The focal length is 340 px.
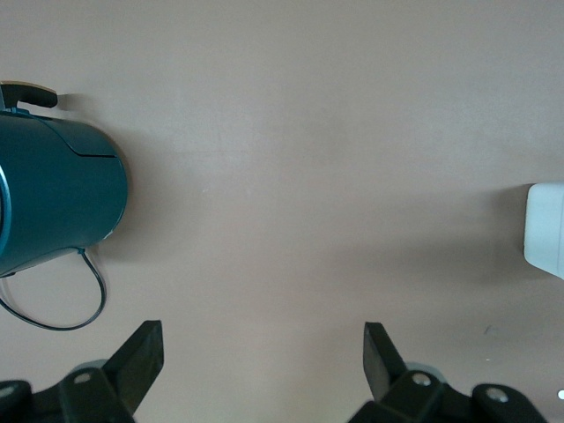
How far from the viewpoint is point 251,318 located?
643 millimetres

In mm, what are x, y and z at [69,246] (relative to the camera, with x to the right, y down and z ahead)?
(-326, 47, 512)

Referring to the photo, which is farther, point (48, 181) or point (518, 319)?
point (518, 319)

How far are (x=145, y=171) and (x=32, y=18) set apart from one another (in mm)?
323

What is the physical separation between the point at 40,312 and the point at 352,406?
2.091 ft

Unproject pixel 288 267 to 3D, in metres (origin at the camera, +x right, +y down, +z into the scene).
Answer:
(0.007, 0.095, 0.624)

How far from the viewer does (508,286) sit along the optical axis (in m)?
0.604

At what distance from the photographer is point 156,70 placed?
0.589 meters

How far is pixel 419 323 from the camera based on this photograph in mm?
624

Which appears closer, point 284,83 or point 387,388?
point 387,388

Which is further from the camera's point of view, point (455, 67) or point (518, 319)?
point (518, 319)

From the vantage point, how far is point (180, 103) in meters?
0.595

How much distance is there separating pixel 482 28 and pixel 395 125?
0.203 m

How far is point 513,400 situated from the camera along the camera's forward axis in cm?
9.4

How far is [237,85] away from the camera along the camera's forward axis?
1.918 feet

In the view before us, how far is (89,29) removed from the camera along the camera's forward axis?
1.923ft

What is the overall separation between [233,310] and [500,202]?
0.513m
